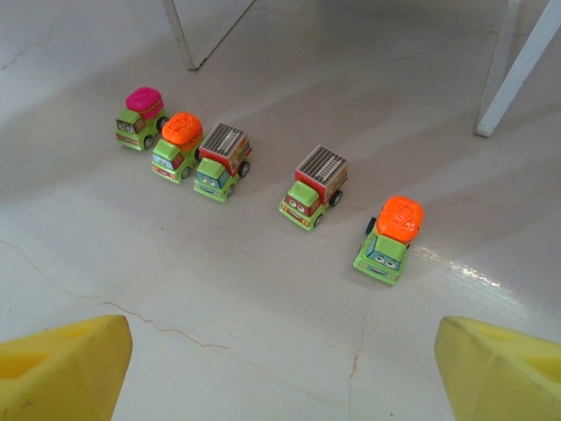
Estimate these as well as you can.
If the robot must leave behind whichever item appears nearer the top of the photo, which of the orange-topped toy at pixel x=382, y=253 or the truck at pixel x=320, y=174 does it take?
the orange-topped toy
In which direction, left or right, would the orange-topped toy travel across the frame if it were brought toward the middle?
left
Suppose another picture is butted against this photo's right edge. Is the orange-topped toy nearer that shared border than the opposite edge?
yes
